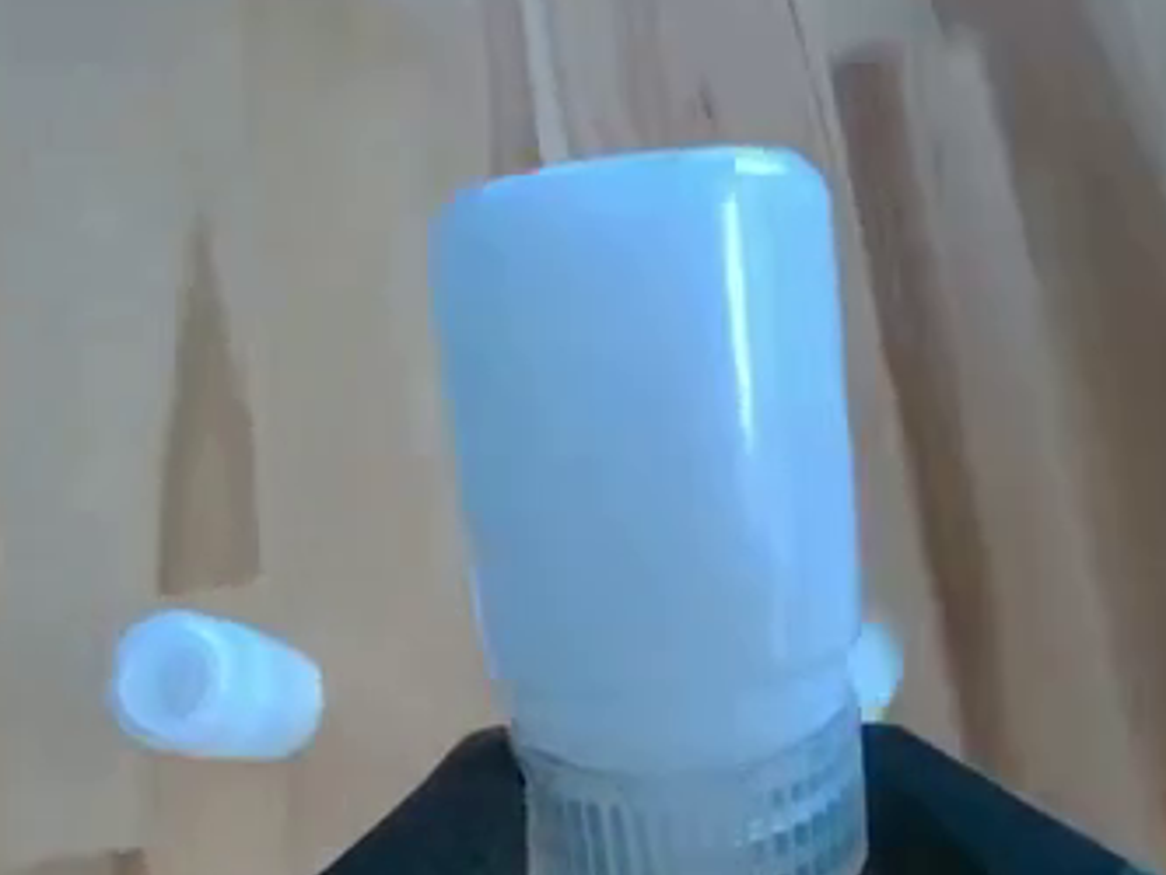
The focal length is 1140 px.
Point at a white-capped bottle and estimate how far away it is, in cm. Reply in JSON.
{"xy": [632, 267], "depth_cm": 8.5}
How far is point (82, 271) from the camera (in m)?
0.341
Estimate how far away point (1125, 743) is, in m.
0.290
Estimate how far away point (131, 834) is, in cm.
30.8
